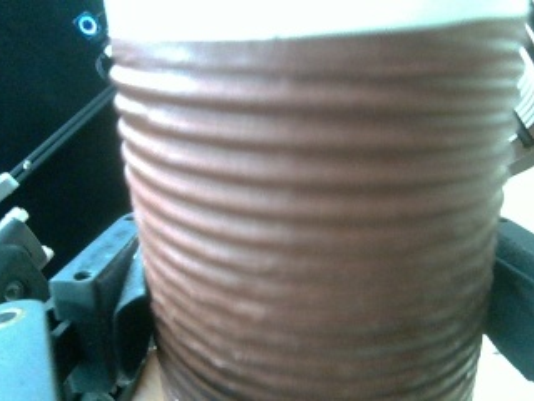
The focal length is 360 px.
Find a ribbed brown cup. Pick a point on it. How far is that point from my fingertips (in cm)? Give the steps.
Where the fingertips would meet: at (303, 221), depth ≈ 11.2 cm
Ribbed brown cup: at (316, 146), depth ≈ 4.9 cm
Forward = object depth − fingertip depth = 4.9 − 11.2 = -6.3 cm
Right of the fingertips ≈ -0.3 cm
Down from the fingertips ≈ -1.4 cm
Straight-line distance = √(forward² + right² + down²) = √((-6.3)² + (-0.3)² + (-1.4)²) = 6.5 cm
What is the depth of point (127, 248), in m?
0.077
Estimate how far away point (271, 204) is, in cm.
5.2
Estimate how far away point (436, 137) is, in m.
0.052
